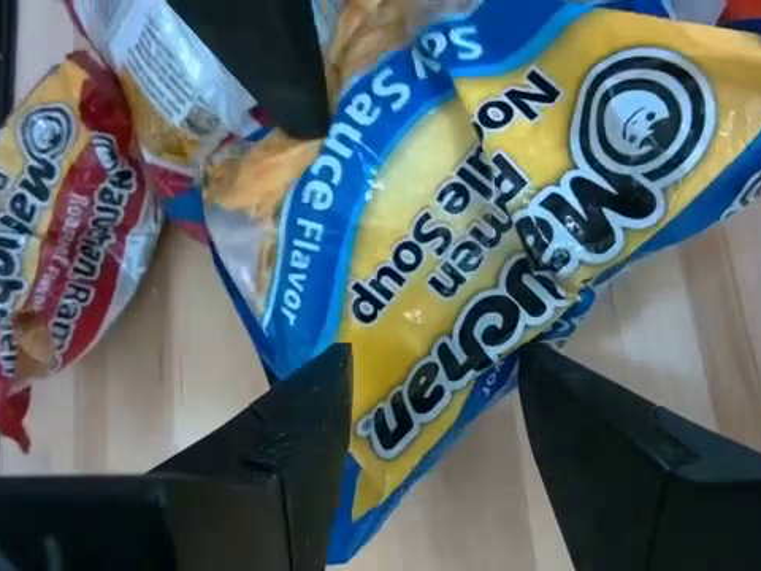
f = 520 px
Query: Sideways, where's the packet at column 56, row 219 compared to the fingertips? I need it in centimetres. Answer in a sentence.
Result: The arm's lateral step to align the jaws with the packet at column 56, row 219 is 12.4 centimeters to the left.
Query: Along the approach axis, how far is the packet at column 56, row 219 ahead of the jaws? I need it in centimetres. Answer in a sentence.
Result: The packet at column 56, row 219 lies ahead of the gripper tips, along the gripper axis, by 6.9 centimeters.
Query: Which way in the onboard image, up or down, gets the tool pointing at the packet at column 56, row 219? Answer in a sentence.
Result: In image space, the end effector points at the packet at column 56, row 219 after moving up.
